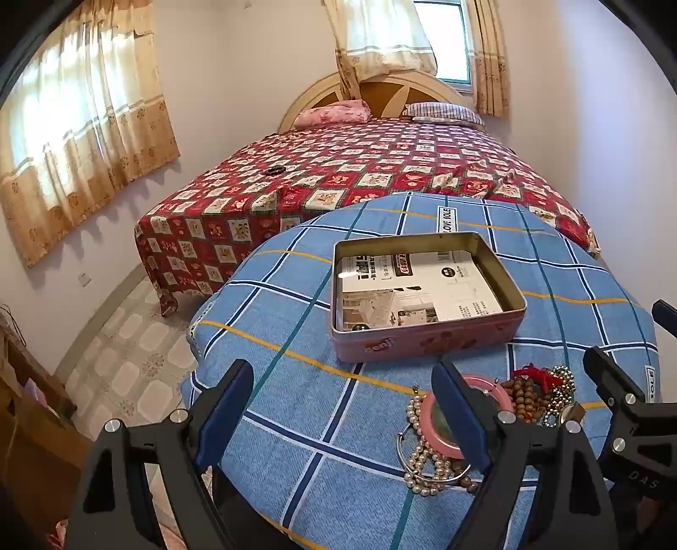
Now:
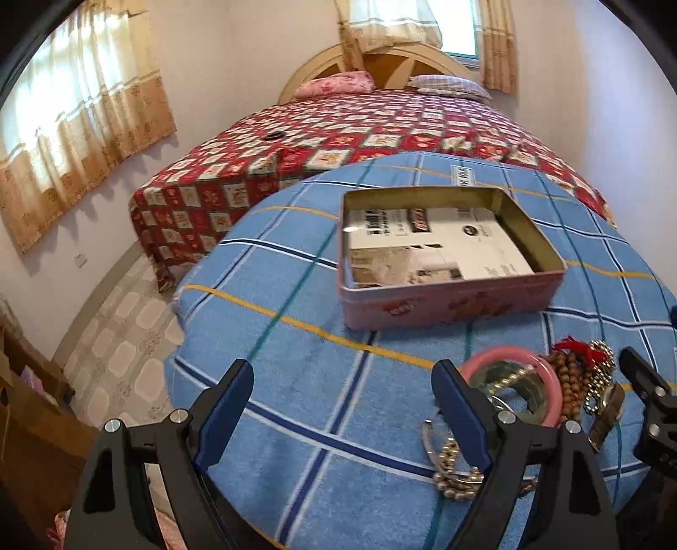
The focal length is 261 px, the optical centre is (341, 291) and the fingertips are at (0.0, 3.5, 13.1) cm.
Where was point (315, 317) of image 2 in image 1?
[312, 351]
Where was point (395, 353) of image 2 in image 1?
[377, 380]
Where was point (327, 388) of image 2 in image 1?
[321, 408]
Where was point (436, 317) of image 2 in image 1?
[410, 352]
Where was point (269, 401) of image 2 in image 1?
[276, 417]
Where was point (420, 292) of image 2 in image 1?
[397, 333]
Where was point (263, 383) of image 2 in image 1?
[271, 404]
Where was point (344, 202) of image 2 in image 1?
[337, 250]
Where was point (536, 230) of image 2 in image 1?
[505, 272]
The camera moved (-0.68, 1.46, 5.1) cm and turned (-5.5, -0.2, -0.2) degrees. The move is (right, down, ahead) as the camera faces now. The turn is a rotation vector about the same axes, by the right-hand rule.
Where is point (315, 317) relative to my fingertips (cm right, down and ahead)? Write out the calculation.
Match in image 1: (312, 351)
Lens distortion: small
With the camera's turn undone = (312, 351) rotated by (5.5, 0.2, 0.2) degrees = (313, 325)
Shift in y = 325 - 317 = 8 px, too small to triangulate
Estimated depth ≈ 21.7 cm
Right of the camera = (x - centre x) × depth / focal length = (315 - 341) × 21.7 / 261 = -2.2 cm
Down from the camera = (y - centre y) × depth / focal length = (317 - 291) × 21.7 / 261 = 2.2 cm
From the fingertips = (right, down, depth) - fingertips = (-2.2, 2.2, 21.7) - (0.0, 3.5, 13.1) = (-2.2, -1.3, 8.6) cm
If I closed now, would that point be between the fingertips? no
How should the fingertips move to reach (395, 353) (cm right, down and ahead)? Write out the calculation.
Match in image 1: (377, 380)
Lens distortion: small
With the camera's turn undone = (377, 380) rotated by (5.5, 0.2, 0.2) degrees = (377, 353)
Shift in x = 377 - 395 = -18 px
Pixels from centre = 377 - 341 = 36 px
Depth = (focal length × move right - pixels from centre × move ahead) / shift = (261 × (-0.68) - 36 × 5.1) / (-18) = (-177.48 - 183.6) / (-18) = -361.08 / (-18) = 20.1 cm
Right of the camera ≈ 4.3 cm
Down from the camera ≈ 4.9 cm
From the fingertips = (right, down, depth) - fingertips = (4.3, 4.9, 20.1) - (0.0, 3.5, 13.1) = (4.3, 1.4, 7.0) cm
If I closed now, would that point be between the fingertips? no
